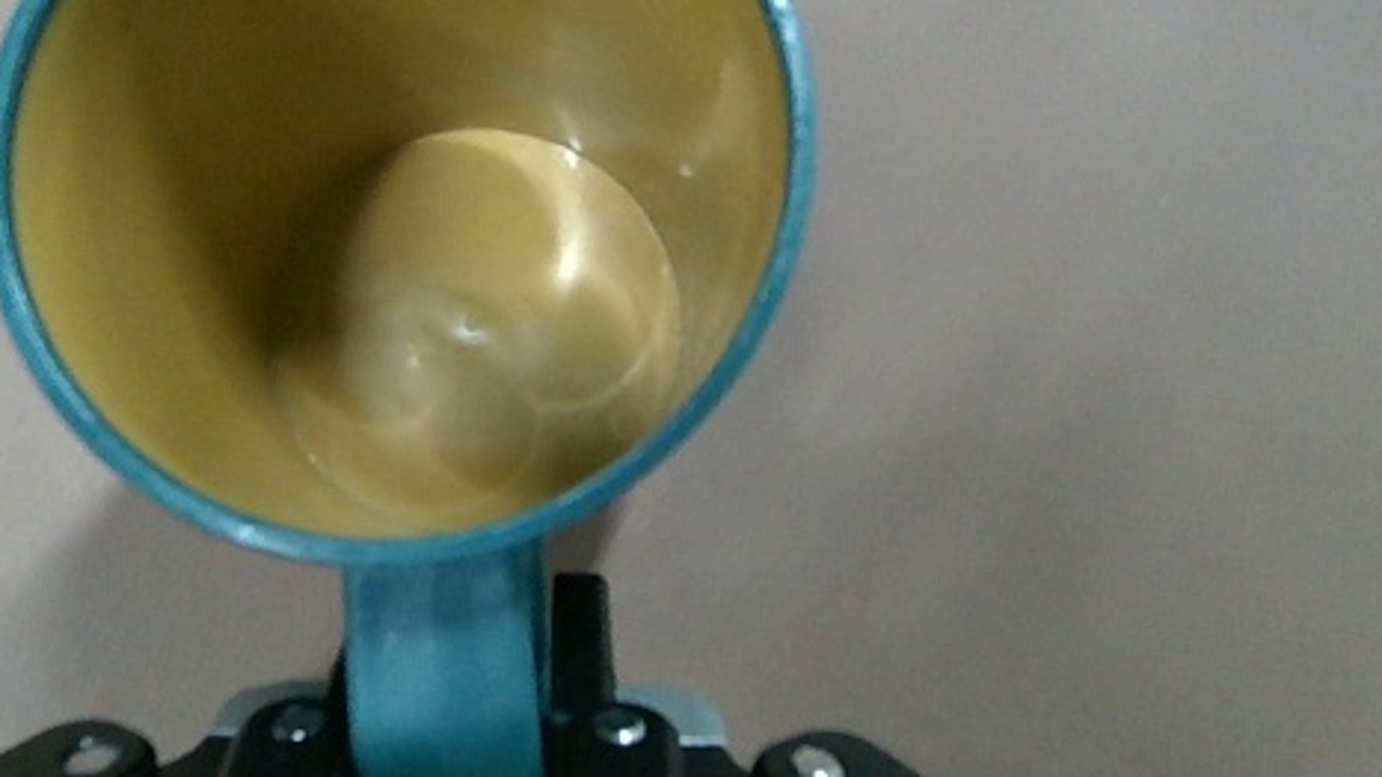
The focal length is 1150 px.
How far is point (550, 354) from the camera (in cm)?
15.5
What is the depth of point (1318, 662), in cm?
23.8
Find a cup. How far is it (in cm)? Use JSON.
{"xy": [392, 182], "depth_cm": 16.1}
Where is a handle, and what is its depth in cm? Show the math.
Position in the image: (446, 686)
Edge pixels: (347, 688), (543, 678)
Size in the image = √((543 − 347)² + (688 − 678)²) = 196 px
True size ≈ 1.9 cm
Depth = focal length × true size / size in the image = 1150 × 1.9 / 196 = 11.1 cm
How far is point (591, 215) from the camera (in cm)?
15.9
